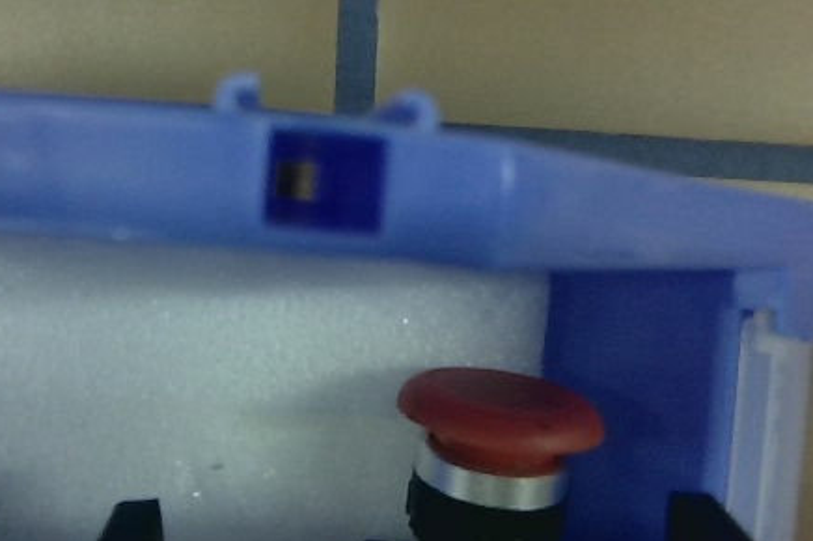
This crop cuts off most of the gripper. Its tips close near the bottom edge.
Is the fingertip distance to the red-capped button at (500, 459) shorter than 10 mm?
Nope.
